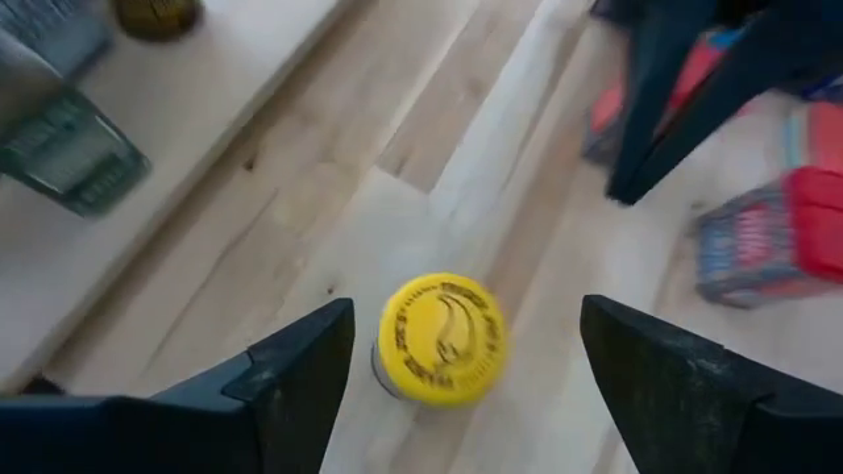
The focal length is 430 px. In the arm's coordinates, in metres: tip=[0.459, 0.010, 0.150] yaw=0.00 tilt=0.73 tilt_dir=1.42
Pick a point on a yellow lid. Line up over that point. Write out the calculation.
Yellow lid: pixel (443, 328)
Spot straight below the gripper: (436, 340)
Gap right in the image ≈ 0.002 m
Gap up in the image ≈ 0.004 m
Image right, in the arm's axes = (cos(yaw), sin(yaw)) = (cos(0.00), sin(0.00)) = (1.000, 0.000)
Image up, in the arm's axes = (-sin(yaw), cos(yaw)) = (0.000, 1.000)
Move = gap right * image right + gap up * image up = 0.002 * (1.000, 0.000) + 0.004 * (0.000, 1.000) = (0.002, 0.004) m
Target = tip + move = (0.459, 0.010) + (0.002, 0.004) = (0.461, 0.014) m
Distance to move = sqrt(0.002^2 + 0.004^2) = 0.004 m
Lined up already (within 0.02 m)? 0.004 < 0.02, so yes
